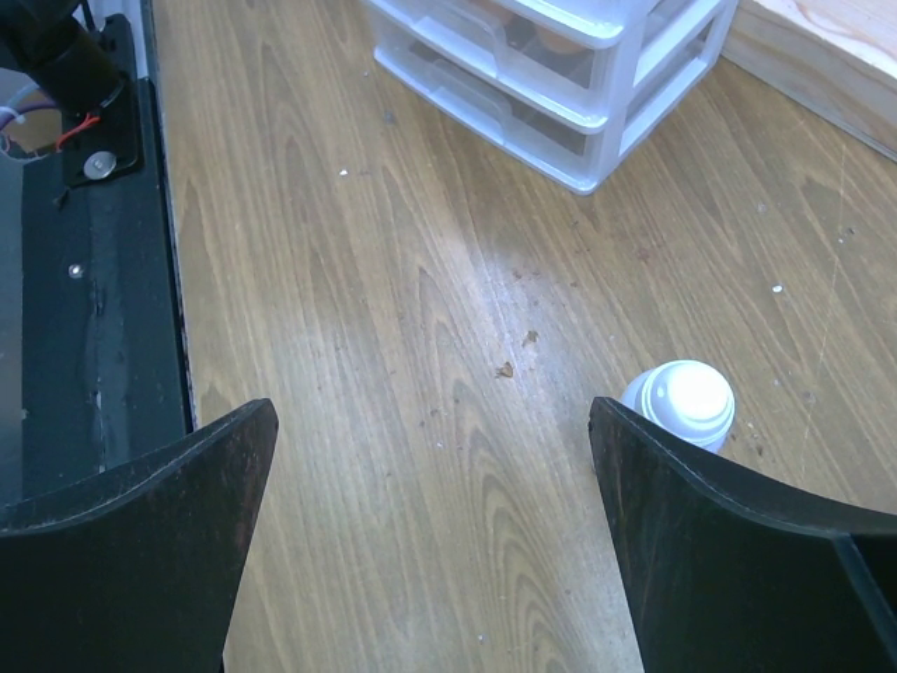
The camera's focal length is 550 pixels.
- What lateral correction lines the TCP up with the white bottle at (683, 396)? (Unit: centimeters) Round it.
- Right 9 cm.
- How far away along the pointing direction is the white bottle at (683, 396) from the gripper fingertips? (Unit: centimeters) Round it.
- 3 cm.
